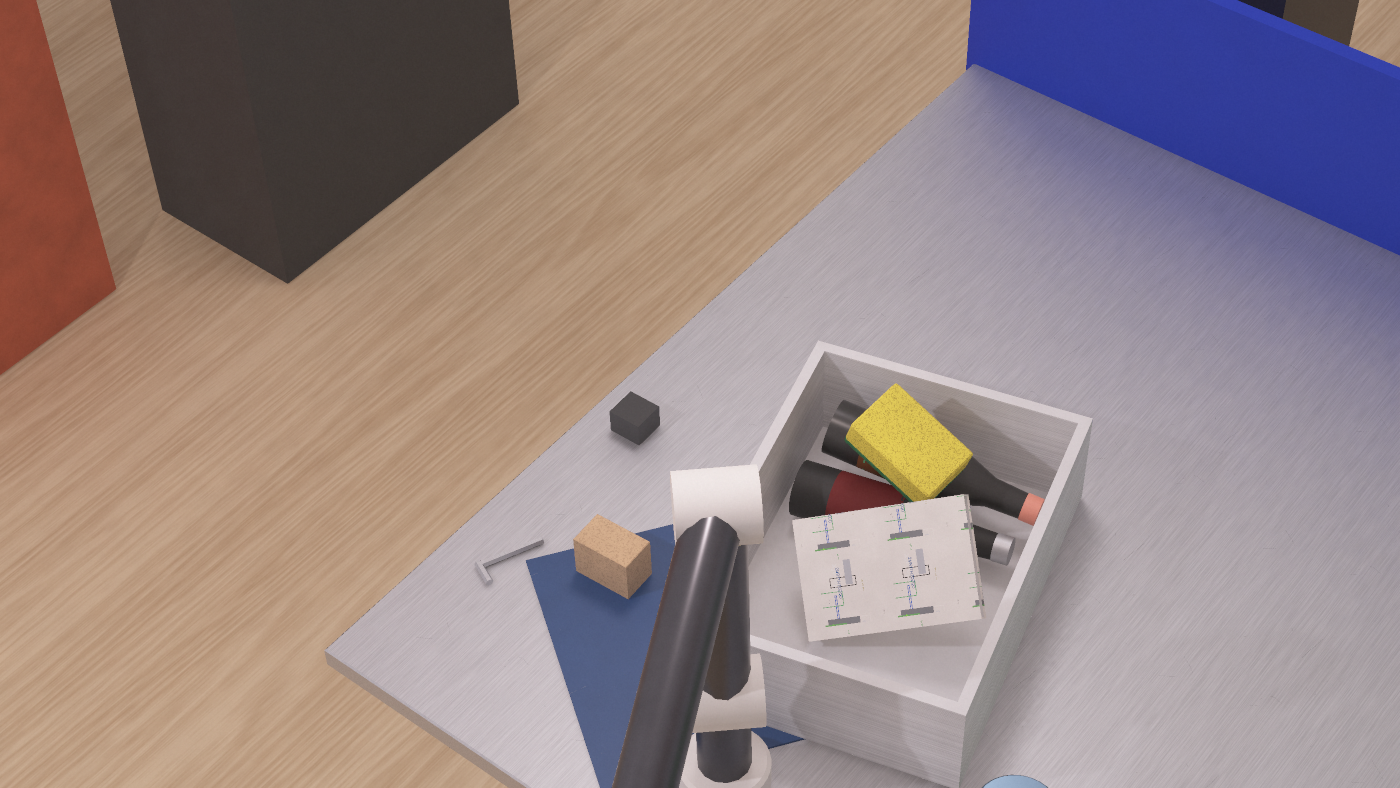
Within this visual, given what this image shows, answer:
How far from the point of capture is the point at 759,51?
4.006m

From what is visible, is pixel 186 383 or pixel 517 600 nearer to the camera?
pixel 517 600

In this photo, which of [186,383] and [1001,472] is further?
[186,383]

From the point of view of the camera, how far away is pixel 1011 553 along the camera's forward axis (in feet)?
7.972

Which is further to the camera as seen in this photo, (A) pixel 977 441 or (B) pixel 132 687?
(B) pixel 132 687

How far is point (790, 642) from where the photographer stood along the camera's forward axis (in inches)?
93.98

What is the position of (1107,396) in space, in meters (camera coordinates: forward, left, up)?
(2.618, -0.448, -0.003)

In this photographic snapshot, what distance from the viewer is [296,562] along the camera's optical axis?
3.261 m

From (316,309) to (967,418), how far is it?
141.6 cm

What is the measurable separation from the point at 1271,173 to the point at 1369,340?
0.258 meters

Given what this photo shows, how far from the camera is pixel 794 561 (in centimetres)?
245.9

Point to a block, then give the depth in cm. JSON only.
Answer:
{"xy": [634, 418], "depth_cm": 257.0}

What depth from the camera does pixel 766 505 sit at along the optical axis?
2455 mm

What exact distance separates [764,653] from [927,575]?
0.197 meters

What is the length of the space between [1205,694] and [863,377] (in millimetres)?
481

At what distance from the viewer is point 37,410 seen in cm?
347.0

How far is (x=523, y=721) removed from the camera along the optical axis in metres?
2.335

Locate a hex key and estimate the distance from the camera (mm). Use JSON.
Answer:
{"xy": [504, 556], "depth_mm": 2472}

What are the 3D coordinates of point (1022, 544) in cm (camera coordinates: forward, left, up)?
(246.8, -33.4, -15.6)
